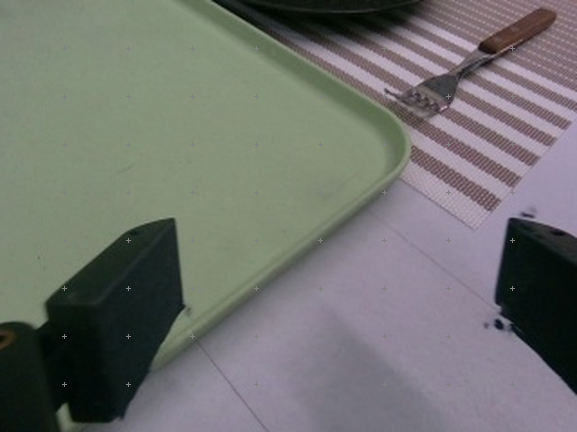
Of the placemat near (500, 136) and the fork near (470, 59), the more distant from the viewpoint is the fork.
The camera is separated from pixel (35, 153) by 196 mm.
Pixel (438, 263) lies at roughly 170 mm from the camera.
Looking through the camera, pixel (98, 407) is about 68 mm away.
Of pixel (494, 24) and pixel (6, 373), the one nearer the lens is pixel (6, 373).
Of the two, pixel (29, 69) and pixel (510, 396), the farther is pixel (29, 69).
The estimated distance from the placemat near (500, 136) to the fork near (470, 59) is 75 mm.
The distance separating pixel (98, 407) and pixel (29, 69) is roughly 243 mm.
